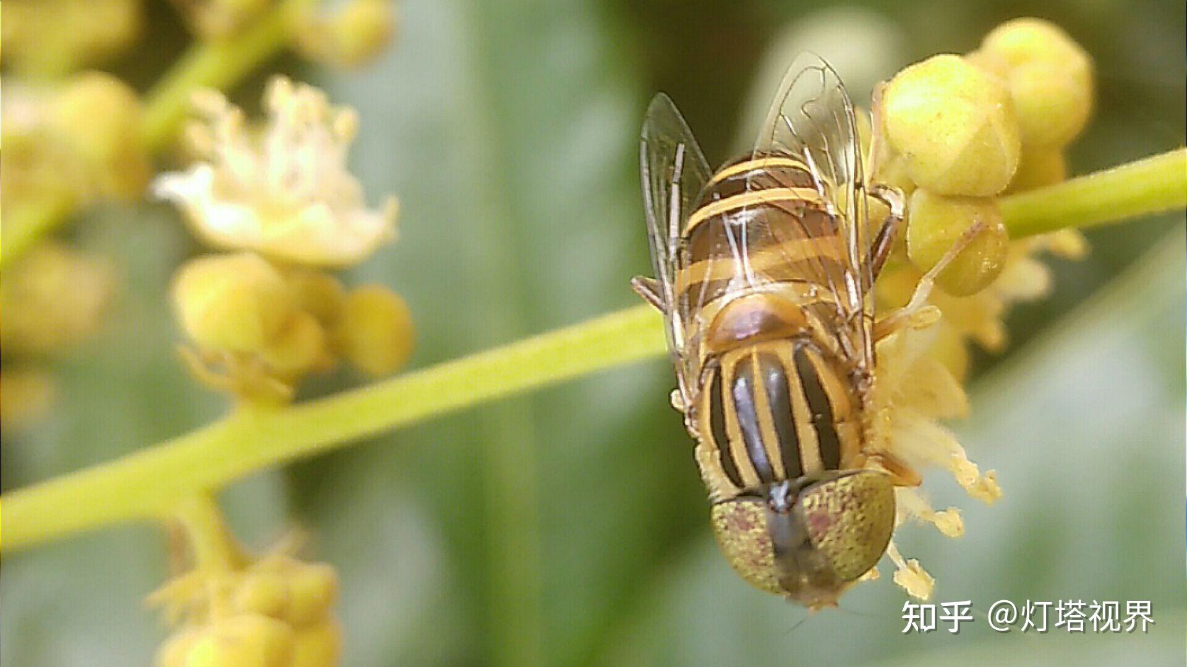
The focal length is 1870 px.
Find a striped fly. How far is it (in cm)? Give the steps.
Location: (780, 335)
Opposite edges: (789, 69), (808, 606)
Size in pixels = √((808 − 789)² + (606 − 69)²) = 537 px
Physical size ≈ 1.2 cm
Depth = focal length × physical size / size in pixels = 1870 × 1.2 / 537 = 4.2 cm
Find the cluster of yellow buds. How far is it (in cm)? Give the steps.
Location: (954, 195)
Opposite edges: (897, 579), (1007, 24)
Size in pixels = √((1007 − 897)² + (579 − 24)²) = 566 px
Physical size ≈ 1.2 cm
Depth = focal length × physical size / size in pixels = 1870 × 1.2 / 566 = 4.0 cm
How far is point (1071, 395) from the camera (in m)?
0.056
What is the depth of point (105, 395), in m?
0.058
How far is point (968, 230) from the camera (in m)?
0.037
